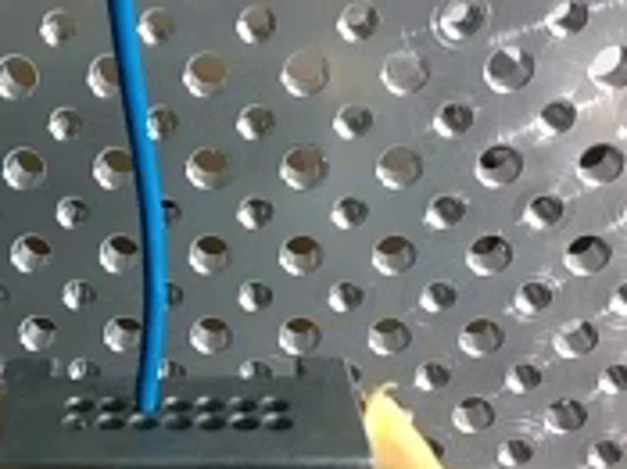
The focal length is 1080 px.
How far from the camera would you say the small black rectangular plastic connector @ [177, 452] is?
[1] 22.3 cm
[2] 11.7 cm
[2]
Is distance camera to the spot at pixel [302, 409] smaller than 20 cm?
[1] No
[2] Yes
[2]
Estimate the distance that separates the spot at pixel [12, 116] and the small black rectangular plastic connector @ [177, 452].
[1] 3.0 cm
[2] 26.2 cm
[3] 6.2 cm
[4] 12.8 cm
[4]
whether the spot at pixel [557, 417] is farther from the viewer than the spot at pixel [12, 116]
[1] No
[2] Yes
[2]
